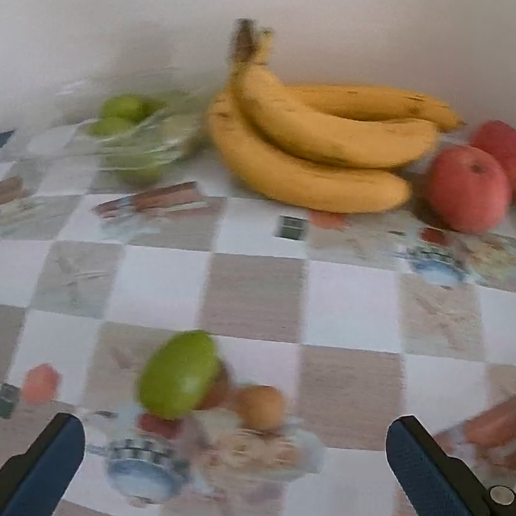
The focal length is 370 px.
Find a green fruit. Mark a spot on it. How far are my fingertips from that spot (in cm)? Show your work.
Where the fingertips would meet: pixel (231, 403), depth ~ 13.1 cm
Green fruit: pixel (174, 379), depth ~ 18.4 cm
Ahead = object depth - fingertip depth = 18.4 - 13.1 = 5.3 cm
Right of the fingertips ~ -3.0 cm
Down from the fingertips ~ 0.2 cm
Straight-line distance = sqrt(ahead**2 + right**2 + down**2) = sqrt(5.3**2 + (-3.0)**2 + 0.2**2) = 6.1 cm
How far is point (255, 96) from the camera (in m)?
0.233
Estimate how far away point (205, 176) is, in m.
0.299
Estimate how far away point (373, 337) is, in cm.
21.6
